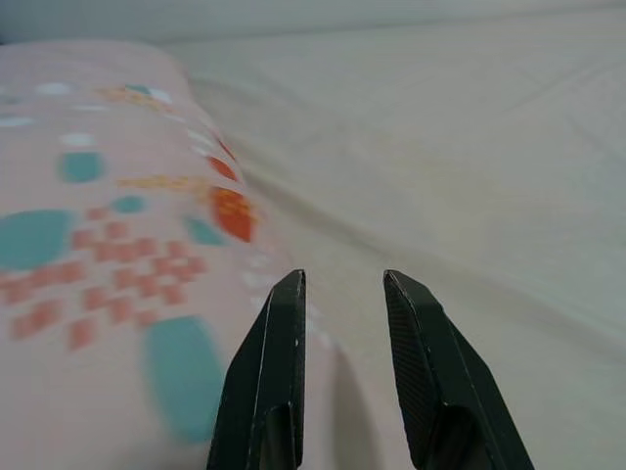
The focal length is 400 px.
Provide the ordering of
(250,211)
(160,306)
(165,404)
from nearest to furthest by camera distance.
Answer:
1. (165,404)
2. (160,306)
3. (250,211)

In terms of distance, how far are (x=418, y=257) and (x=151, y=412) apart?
216 millimetres

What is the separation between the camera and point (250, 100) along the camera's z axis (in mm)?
524

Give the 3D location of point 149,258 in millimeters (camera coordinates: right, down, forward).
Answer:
(-61, 10, 145)

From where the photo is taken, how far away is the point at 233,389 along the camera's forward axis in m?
0.070

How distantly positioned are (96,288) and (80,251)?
0.020m

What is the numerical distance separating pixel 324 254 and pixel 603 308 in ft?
0.590

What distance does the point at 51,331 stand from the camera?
0.115 metres

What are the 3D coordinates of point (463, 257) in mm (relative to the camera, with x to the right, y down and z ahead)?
(106, 19, 280)

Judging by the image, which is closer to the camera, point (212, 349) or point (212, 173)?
point (212, 349)

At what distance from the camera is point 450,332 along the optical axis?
0.081 metres

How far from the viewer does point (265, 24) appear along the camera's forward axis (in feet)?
2.691

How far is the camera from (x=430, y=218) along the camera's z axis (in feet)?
1.032

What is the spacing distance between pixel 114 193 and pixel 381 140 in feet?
1.001

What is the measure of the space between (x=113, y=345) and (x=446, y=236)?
243 mm

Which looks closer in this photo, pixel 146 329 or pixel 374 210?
pixel 146 329

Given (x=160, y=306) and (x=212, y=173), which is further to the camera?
(x=212, y=173)

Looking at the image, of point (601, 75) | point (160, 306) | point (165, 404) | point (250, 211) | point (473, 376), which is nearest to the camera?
point (473, 376)

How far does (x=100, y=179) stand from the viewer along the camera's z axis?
0.174m

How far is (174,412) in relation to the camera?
0.103 meters

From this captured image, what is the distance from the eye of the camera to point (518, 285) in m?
0.259

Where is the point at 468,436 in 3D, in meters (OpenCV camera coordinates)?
(0.027, 0.035, 0.068)

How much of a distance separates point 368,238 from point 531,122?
0.899ft
